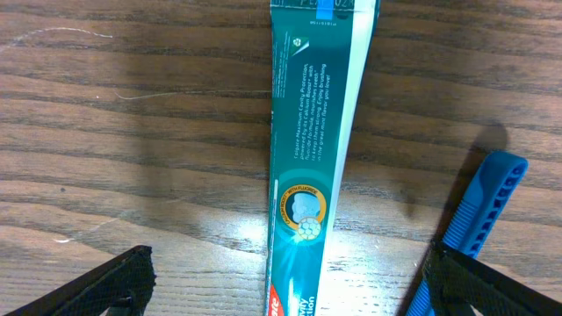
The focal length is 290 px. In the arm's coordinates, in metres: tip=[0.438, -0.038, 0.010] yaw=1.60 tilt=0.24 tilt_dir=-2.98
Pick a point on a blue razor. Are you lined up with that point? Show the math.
Blue razor: at (502, 169)
Spot straight below the gripper: (280, 259)
Error right in the image ≈ 0.072 m
Error up in the image ≈ 0.031 m
Image right, in the arm's axes = (cos(yaw), sin(yaw)) = (cos(1.60), sin(1.60)) = (-0.029, 1.000)
Image up, in the arm's axes = (-sin(yaw), cos(yaw)) = (-1.000, -0.029)
Move = error right × image right + error up × image up = 0.072 × (-0.029, 1.000) + 0.031 × (-1.000, -0.029) = (-0.033, 0.071) m
Target = tip + move = (0.438, -0.038) + (-0.033, 0.071) = (0.405, 0.033) m
Distance to move = √((-0.033)² + 0.071²) = 0.078 m
Lined up (within 0.02 m)? 0.078 ≥ 0.02, so no
